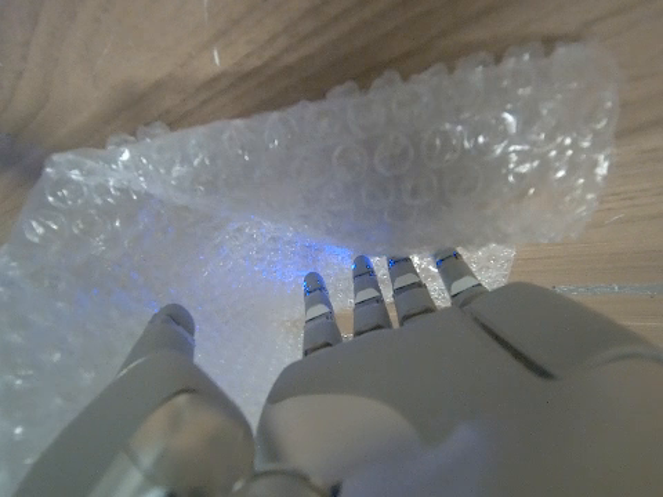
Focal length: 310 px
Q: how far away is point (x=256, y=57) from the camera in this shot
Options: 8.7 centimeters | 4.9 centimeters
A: 8.7 centimeters
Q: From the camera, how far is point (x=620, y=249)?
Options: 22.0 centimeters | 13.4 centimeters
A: 13.4 centimeters
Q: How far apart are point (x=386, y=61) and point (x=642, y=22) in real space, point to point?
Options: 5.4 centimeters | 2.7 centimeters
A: 5.4 centimeters
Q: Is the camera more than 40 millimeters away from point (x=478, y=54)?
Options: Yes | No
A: Yes
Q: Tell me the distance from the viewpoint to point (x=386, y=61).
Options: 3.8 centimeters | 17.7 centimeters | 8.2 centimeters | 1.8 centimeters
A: 8.2 centimeters
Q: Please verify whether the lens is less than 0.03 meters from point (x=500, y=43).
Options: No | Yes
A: No
